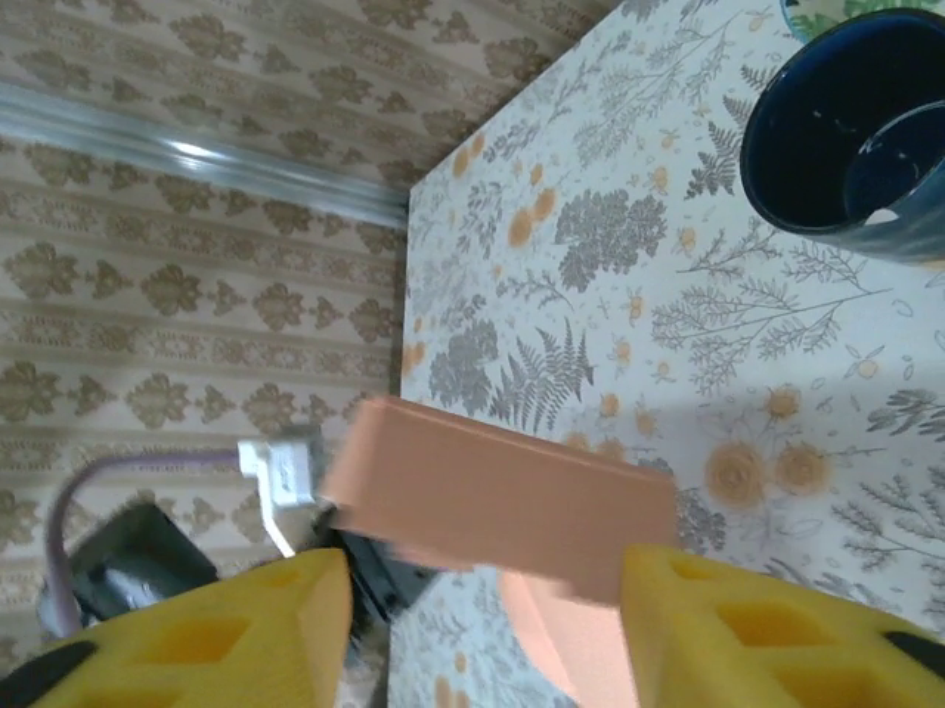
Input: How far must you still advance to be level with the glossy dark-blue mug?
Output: 233 millimetres
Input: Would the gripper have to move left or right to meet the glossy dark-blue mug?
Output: Right
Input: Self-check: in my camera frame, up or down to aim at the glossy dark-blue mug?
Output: Up
